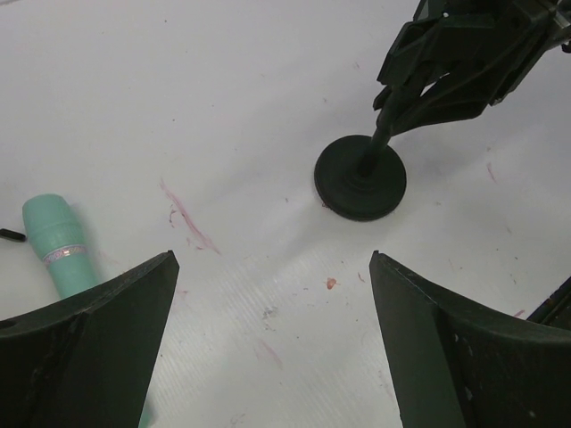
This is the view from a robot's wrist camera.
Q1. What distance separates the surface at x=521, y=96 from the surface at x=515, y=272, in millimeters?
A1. 282 millimeters.

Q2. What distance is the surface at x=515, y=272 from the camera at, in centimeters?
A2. 41.0 centimeters.

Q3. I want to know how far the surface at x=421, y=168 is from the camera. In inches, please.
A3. 17.6 inches.

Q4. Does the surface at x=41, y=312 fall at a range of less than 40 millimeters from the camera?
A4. No.

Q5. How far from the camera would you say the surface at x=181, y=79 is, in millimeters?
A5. 455 millimeters.

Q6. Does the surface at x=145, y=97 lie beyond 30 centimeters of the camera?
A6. Yes.

